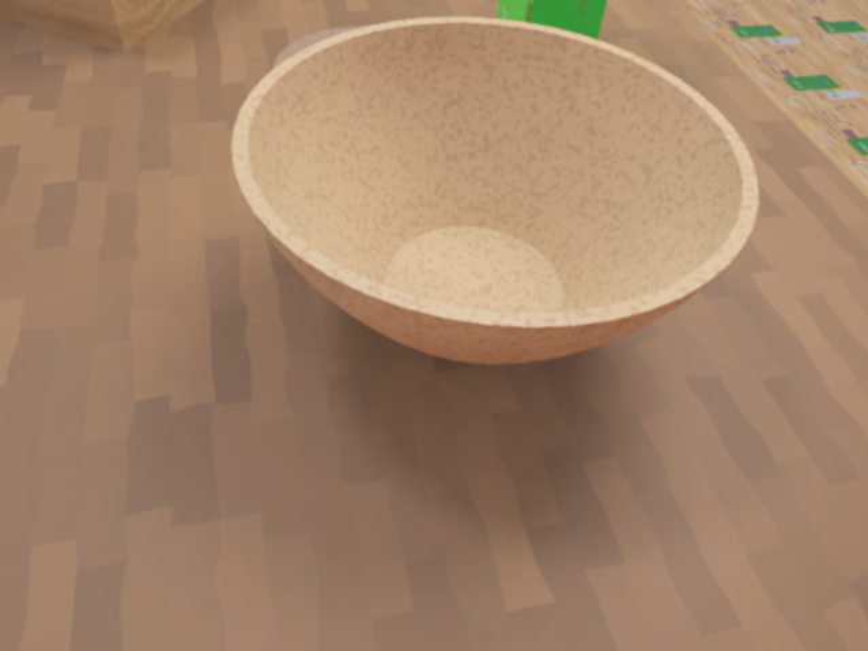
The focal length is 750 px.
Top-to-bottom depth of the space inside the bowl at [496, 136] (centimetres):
6.7 cm
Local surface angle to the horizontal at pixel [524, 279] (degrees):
0 deg
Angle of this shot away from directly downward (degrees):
43 deg
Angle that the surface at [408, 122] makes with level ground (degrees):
55 deg
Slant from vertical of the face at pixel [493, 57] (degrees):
26 deg
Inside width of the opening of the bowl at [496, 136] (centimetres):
15.6 cm
